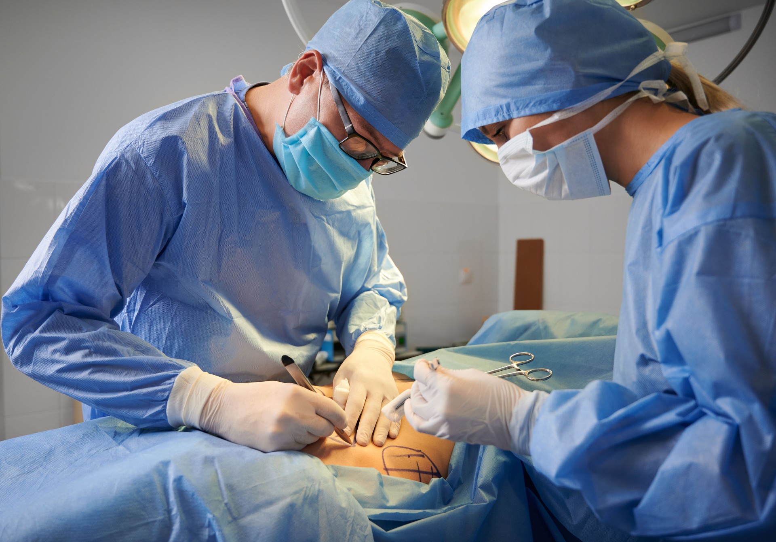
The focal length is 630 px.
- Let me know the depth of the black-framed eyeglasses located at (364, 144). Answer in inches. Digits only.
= 34.2
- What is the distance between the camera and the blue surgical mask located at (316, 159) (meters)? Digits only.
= 0.864
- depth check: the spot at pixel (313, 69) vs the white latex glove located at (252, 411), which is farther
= spot at pixel (313, 69)
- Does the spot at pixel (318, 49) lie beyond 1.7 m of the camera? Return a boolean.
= False
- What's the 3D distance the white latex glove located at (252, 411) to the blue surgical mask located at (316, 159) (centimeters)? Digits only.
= 34.4
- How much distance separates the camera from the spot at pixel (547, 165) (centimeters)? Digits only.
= 71.3
